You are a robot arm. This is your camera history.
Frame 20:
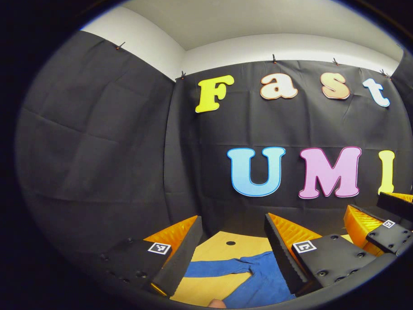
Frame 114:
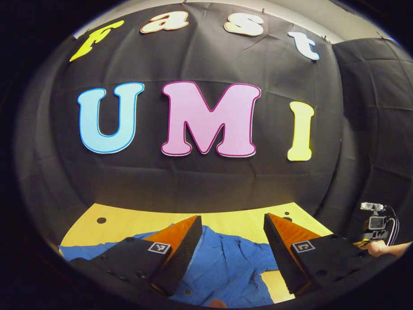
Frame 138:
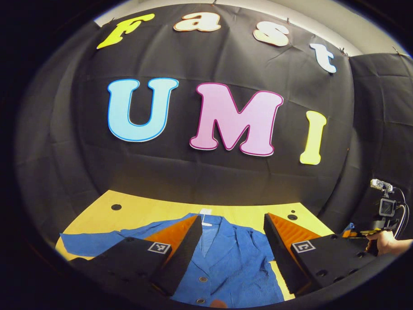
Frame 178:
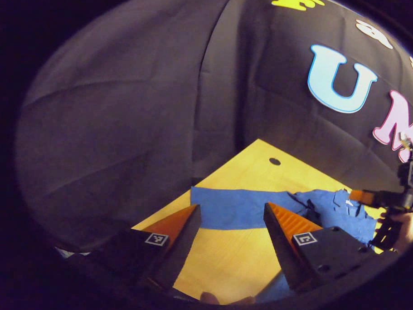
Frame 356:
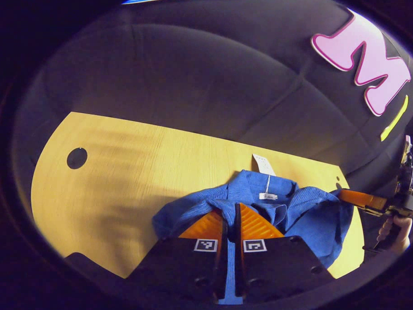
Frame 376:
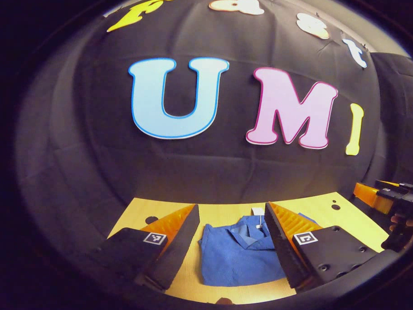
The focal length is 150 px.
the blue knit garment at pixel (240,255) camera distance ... 35 cm.
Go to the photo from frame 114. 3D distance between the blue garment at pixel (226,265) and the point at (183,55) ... 91 cm.
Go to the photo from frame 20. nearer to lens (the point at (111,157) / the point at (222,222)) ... The point at (111,157).
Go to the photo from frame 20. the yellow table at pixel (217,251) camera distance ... 62 cm.
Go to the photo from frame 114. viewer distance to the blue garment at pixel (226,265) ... 34 cm.
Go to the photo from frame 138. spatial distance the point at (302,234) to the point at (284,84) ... 73 cm.
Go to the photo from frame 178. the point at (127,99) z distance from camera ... 46 cm.
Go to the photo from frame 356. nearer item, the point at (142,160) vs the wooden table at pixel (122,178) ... The wooden table at pixel (122,178).
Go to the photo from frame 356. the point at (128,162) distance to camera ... 27 cm.
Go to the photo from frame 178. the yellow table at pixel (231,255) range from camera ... 24 cm.
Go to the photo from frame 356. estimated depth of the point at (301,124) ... 30 cm.
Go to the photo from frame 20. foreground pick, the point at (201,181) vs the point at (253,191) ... The point at (253,191).
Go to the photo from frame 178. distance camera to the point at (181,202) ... 35 cm.
